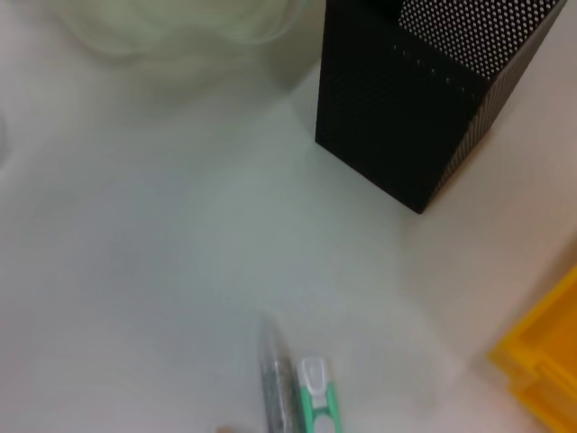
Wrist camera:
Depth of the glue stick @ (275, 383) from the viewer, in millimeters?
approx. 246 millimeters
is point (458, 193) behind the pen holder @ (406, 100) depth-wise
yes
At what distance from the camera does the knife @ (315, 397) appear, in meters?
approx. 0.24 meters
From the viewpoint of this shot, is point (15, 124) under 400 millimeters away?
yes
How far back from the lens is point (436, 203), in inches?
approx. 11 inches
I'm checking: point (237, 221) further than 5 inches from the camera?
yes
